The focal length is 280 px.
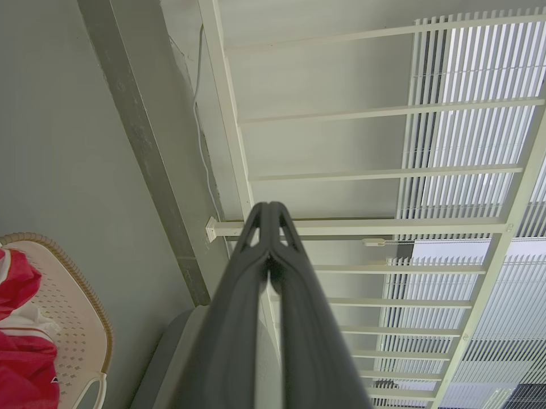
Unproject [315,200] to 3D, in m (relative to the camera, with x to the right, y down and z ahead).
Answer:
(0.171, -0.016, 1.134)

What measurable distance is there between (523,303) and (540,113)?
2.976 feet

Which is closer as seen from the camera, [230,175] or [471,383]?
[230,175]

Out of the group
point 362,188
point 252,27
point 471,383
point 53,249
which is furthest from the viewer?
point 471,383

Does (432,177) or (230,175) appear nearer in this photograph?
(432,177)

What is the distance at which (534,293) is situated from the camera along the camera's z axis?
1.173 m

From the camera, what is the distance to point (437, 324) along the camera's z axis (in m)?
1.219

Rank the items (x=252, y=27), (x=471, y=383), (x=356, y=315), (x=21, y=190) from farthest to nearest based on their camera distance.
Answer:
1. (x=471, y=383)
2. (x=356, y=315)
3. (x=252, y=27)
4. (x=21, y=190)

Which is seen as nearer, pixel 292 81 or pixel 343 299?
pixel 292 81

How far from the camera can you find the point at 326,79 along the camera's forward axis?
3.011 feet

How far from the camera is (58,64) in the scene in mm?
489

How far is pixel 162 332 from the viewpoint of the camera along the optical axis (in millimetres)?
818

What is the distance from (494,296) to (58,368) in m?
1.499

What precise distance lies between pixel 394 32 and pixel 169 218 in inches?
33.18

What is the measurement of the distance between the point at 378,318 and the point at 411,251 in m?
0.396

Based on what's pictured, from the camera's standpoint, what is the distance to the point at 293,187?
1.117m

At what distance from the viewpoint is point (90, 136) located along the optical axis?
56.7cm

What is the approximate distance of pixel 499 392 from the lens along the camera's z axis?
5.052 feet

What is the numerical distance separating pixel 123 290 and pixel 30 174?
1.123 ft

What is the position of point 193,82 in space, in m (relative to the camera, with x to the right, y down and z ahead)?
(-0.274, -0.422, 0.929)

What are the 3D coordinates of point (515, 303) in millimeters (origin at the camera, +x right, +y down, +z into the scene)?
(1036, 423, 1208)

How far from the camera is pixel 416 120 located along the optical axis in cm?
83.3

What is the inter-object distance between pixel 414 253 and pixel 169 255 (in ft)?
2.896
